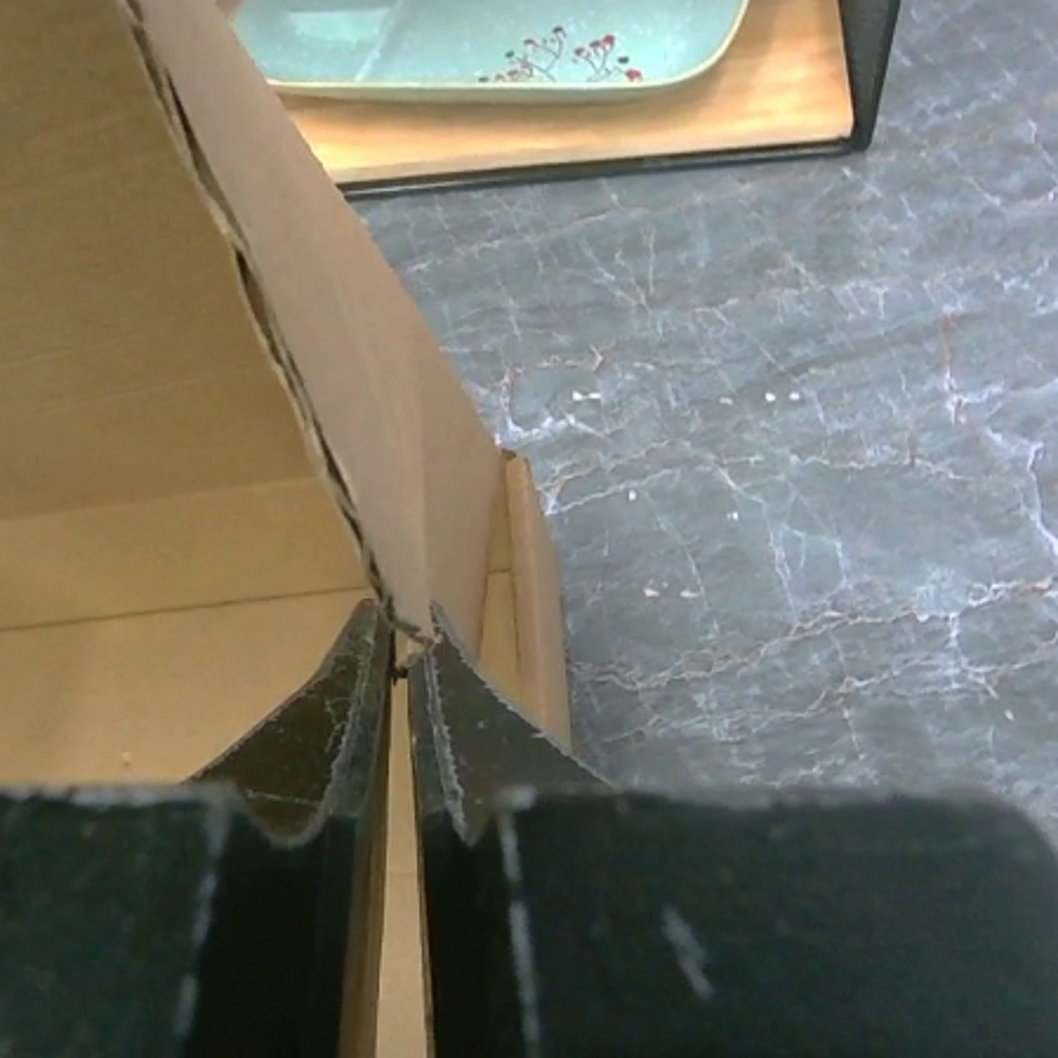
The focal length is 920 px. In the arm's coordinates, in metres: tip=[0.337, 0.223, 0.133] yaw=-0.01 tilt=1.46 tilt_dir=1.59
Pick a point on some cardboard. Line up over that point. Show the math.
Cardboard: at (64, 408)
Spot straight below the gripper: (401, 623)
Gap right in the image ≈ -0.073 m
Gap up in the image ≈ 0.056 m
Image right, in the arm's axes = (cos(yaw), sin(yaw)) = (cos(-0.01), sin(-0.01)) = (1.000, -0.010)
Image up, in the arm's axes = (-sin(yaw), cos(yaw)) = (0.010, 1.000)
Move = gap right × image right + gap up × image up = -0.073 × (1.000, -0.010) + 0.056 × (0.010, 1.000) = (-0.072, 0.057) m
New position = tip + move = (0.337, 0.223) + (-0.072, 0.057) = (0.265, 0.280) m
Distance to move = √((-0.072)² + 0.057²) = 0.092 m
Already lined up (within 0.02 m)? 0.092 ≥ 0.02, so no
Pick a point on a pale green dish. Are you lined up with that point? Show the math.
Pale green dish: at (413, 15)
Spot straight below the gripper: (401, 623)
Gap right in the image ≈ -0.015 m
Gap up in the image ≈ 0.326 m
Image right, in the arm's axes = (cos(yaw), sin(yaw)) = (cos(-0.01), sin(-0.01)) = (1.000, -0.010)
Image up, in the arm's axes = (-sin(yaw), cos(yaw)) = (0.010, 1.000)
Move = gap right × image right + gap up × image up = -0.015 × (1.000, -0.010) + 0.326 × (0.010, 1.000) = (-0.012, 0.326) m
New position = tip + move = (0.337, 0.223) + (-0.012, 0.326) = (0.325, 0.549) m
Distance to move = √((-0.012)² + 0.326²) = 0.326 m
Lined up (within 0.02 m)? 0.326 ≥ 0.02, so no
